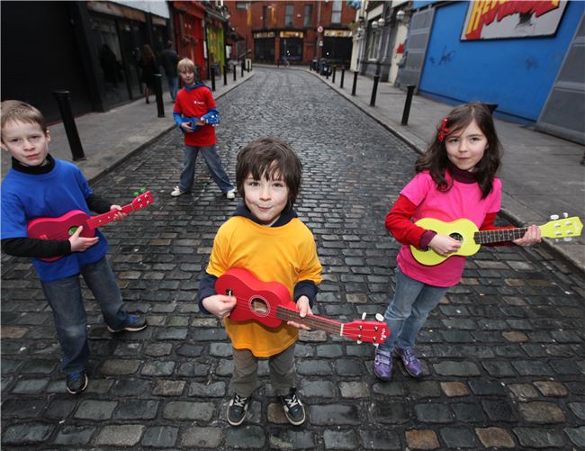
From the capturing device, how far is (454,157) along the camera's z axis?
1983mm

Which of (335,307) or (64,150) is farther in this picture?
(64,150)

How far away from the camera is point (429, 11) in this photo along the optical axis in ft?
52.6

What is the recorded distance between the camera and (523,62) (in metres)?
10.1

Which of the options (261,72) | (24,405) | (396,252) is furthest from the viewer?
(261,72)

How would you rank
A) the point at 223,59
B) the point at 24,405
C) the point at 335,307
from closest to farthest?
the point at 24,405 < the point at 335,307 < the point at 223,59

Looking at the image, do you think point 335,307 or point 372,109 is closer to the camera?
point 335,307

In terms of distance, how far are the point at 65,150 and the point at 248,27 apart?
5161cm

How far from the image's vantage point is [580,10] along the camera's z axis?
8.32 m

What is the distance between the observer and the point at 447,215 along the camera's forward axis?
2080 millimetres

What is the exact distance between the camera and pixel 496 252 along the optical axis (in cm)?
418

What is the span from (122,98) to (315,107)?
23.2 ft

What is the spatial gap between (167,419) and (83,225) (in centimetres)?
135

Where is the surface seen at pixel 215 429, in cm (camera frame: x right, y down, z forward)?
(-49, 129, 213)

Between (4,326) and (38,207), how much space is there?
5.14ft

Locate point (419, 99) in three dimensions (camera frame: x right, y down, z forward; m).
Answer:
(5.92, -5.86, 15.70)

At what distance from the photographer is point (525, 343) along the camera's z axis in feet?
9.36

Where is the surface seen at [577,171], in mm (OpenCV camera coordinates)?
(5467, -1036, 6477)

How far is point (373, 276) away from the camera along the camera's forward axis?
3607 millimetres

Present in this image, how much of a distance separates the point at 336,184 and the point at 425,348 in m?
3.67

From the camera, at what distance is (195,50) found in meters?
19.1

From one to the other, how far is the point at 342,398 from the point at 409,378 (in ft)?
1.82

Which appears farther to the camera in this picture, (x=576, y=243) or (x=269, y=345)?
(x=576, y=243)
